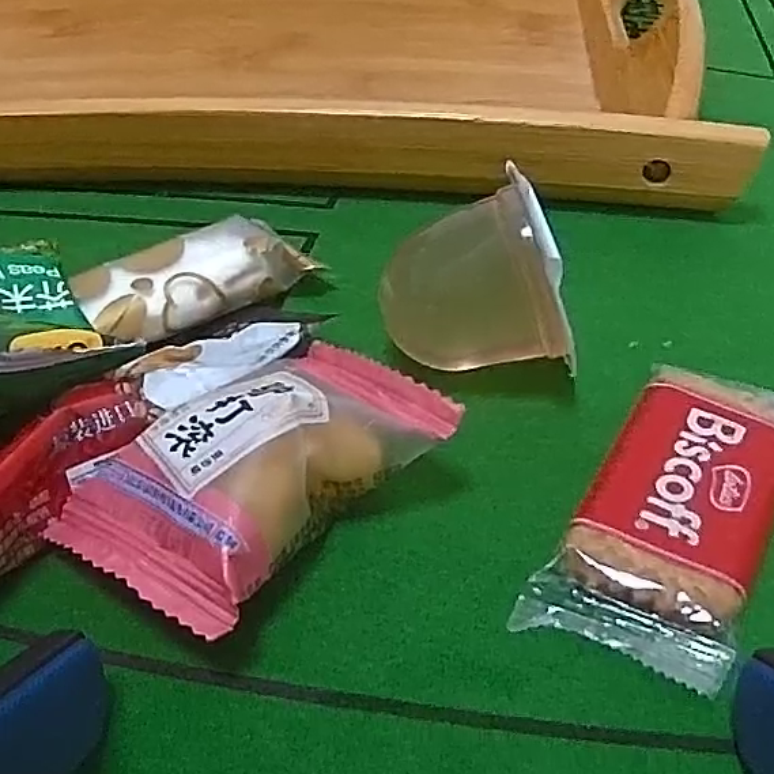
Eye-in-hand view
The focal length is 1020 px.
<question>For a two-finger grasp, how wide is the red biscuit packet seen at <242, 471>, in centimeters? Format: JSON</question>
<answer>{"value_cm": 3}</answer>
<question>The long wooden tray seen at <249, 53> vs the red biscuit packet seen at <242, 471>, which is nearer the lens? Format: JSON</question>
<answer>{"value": "red biscuit packet"}</answer>
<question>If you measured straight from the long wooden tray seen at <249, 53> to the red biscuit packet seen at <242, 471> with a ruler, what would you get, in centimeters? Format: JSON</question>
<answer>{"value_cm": 25}</answer>
